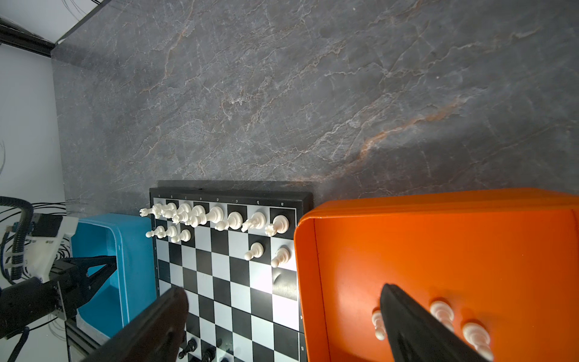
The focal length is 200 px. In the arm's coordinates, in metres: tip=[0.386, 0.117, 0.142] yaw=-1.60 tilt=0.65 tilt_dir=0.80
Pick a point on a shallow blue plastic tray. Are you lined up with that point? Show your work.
Shallow blue plastic tray: pixel (117, 239)
Where the gripper would land if it went straight down: (341, 227)
Offset right in the picture ≈ -0.329 m
Offset up in the picture ≈ -0.045 m
Picture right, in the arm's axes = (cos(yaw), sin(yaw)) = (cos(-1.60), sin(-1.60)) = (-0.029, -1.000)
Picture up, in the arm's axes = (-sin(yaw), cos(yaw)) = (1.000, -0.029)
Move = offset right × picture right + offset up × picture up = -0.329 × (-0.029, -1.000) + (-0.045) × (1.000, -0.029) = (-0.035, 0.330) m
New position = tip + move = (0.386, 0.117) + (-0.035, 0.330) = (0.351, 0.447) m
Length of the move = √((-0.035)² + 0.330²) = 0.332 m
Lined up (within 0.02 m)? 0.332 ≥ 0.02, so no
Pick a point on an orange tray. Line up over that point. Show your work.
Orange tray: pixel (481, 249)
Where the gripper would land if it went straight down: (341, 227)
Offset right in the picture ≈ 0.107 m
Offset up in the picture ≈ -0.003 m
Picture right, in the arm's axes = (cos(yaw), sin(yaw)) = (cos(-1.60), sin(-1.60)) = (-0.029, -1.000)
Picture up, in the arm's axes = (-sin(yaw), cos(yaw)) = (1.000, -0.029)
Move = offset right × picture right + offset up × picture up = 0.107 × (-0.029, -1.000) + (-0.003) × (1.000, -0.029) = (-0.006, -0.107) m
New position = tip + move = (0.386, 0.117) + (-0.006, -0.107) = (0.380, 0.010) m
Length of the move = √((-0.006)² + (-0.107)²) = 0.107 m
Lined up to begin with (within 0.02 m)? 0.107 ≥ 0.02, so no
